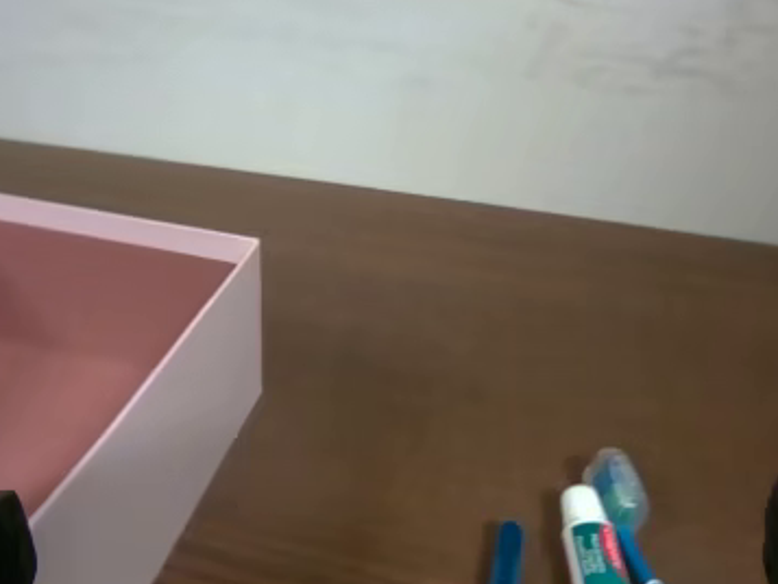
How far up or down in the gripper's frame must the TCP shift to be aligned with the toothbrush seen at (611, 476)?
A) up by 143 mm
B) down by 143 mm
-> B
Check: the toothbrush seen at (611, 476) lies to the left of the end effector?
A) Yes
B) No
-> B
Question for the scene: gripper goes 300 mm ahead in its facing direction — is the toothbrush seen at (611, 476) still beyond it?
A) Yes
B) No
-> B
